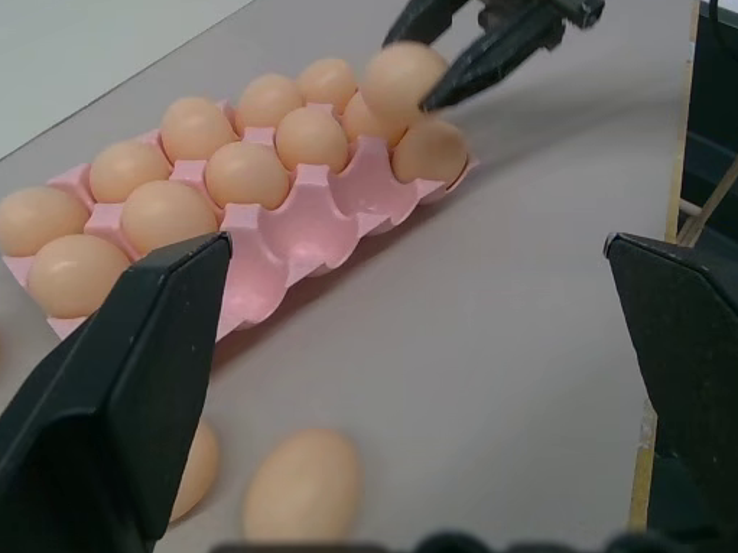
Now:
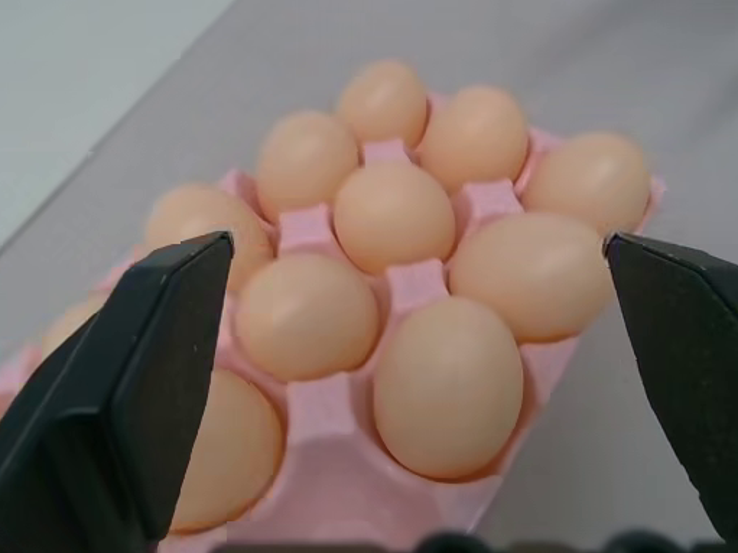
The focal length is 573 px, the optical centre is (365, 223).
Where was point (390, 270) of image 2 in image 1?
[299, 165]
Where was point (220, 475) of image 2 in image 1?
[183, 231]
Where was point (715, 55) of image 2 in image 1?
[564, 107]
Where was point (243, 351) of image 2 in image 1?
[206, 185]
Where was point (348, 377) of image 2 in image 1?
[261, 207]
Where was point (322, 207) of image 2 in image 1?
[271, 128]
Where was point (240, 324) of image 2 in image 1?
[209, 169]
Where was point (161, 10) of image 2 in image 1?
out of view
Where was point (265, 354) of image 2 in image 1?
[219, 186]
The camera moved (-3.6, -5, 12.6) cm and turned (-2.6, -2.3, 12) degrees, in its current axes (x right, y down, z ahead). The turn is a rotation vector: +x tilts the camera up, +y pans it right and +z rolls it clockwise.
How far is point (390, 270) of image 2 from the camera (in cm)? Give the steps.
Same point in image 1: (299, 165)
Lens distortion: small
Without the rotation = (299, 165) rotated by (2.6, 2.3, -12) degrees = (308, 152)
Shift in y = 152 - 270 = -118 px
Pixels from centre = 152 - 223 = -71 px
Depth = (focal length × move down - pixels from centre × move ahead) / shift = (573 × (-5) - (-71) × 12.6) / (-118) = (-2865 - (-894.6)) / (-118) = -1970.4 / (-118) = 16.7 cm
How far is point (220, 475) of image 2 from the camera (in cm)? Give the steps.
Same point in image 1: (183, 231)
Lens distortion: small
Without the rotation = (183, 231) rotated by (2.6, 2.3, -12) degrees = (211, 240)
Shift in y = 240 - 475 = -235 px
Pixels from centre = 240 - 223 = 17 px
Depth = (focal length × move down - pixels from centre × move ahead) / shift = (573 × (-5) - 17 × 12.6) / (-235) = (-2865 - 214.2) / (-235) = -3079.2 / (-235) = 13.1 cm
